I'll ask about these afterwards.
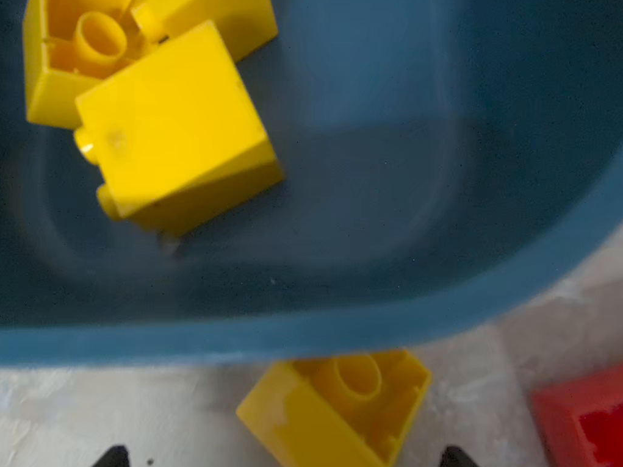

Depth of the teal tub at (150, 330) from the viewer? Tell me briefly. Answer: Close to 2.2 inches.
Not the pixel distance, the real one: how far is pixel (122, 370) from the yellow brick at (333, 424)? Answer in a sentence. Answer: The distance is about 2.8 inches.
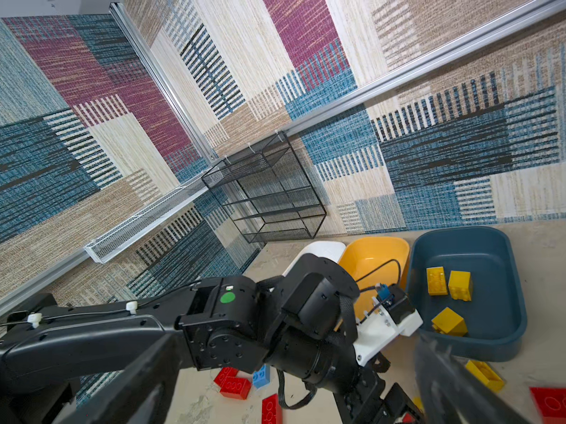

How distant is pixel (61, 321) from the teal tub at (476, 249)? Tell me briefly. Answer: roughly 26.3 inches
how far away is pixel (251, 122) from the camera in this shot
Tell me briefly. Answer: Somewhere near 30.9 inches.
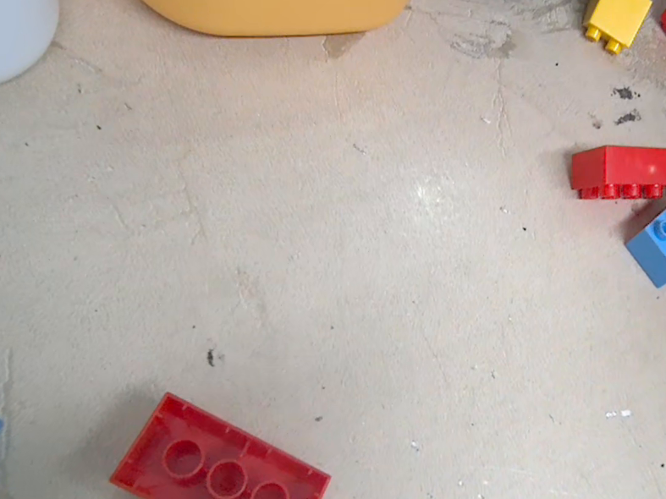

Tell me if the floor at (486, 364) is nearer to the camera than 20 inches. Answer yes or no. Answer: Yes.
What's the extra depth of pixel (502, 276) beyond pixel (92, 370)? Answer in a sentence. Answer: Depth difference is 1.7 inches.
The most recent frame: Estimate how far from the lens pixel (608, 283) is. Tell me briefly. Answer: Roughly 11.4 inches.
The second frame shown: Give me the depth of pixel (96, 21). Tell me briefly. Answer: Roughly 30.1 inches from the viewpoint.
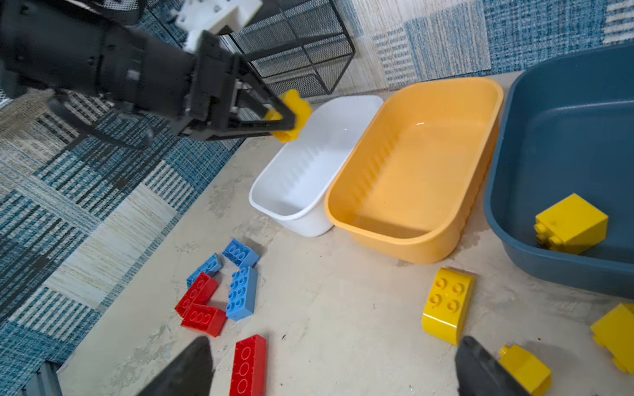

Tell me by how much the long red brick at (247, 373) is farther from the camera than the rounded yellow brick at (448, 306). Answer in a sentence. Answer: The long red brick at (247, 373) is farther by 2.9 inches.
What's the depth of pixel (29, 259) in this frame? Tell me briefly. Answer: 23.5 inches.
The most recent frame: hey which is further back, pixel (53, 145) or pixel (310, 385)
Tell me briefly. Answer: Pixel (53, 145), I'd say.
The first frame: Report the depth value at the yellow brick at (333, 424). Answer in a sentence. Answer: I'd estimate 3.4 inches.
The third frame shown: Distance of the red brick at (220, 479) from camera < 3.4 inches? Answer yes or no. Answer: No.
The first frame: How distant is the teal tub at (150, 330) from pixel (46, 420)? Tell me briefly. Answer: Looks like 3.8 inches.
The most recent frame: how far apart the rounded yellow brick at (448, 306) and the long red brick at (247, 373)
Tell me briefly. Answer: ~8.9 inches
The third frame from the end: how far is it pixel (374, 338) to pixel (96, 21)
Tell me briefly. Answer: ~42.8 inches
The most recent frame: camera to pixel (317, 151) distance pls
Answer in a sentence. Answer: The depth is 22.0 inches.
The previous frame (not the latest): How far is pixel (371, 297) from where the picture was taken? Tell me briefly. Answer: Somewhere near 10.4 inches.
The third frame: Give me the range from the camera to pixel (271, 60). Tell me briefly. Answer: Depth: 12.2 inches.
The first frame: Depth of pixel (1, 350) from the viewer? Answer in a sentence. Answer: I'd estimate 2.2 inches.
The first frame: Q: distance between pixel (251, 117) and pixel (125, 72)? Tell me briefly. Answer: 1.3 inches
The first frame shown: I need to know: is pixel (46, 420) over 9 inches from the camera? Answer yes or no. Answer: No.
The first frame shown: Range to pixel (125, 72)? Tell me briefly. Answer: Close to 3.8 inches.
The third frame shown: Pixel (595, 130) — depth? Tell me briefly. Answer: 13.1 inches.
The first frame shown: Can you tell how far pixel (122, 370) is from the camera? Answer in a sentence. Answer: I'd say 4.8 inches.
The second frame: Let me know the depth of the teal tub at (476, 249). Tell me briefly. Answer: Approximately 18.9 inches.
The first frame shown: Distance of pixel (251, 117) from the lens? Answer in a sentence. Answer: Its depth is about 3.7 inches.
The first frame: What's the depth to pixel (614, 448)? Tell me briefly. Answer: Around 3.7 inches.
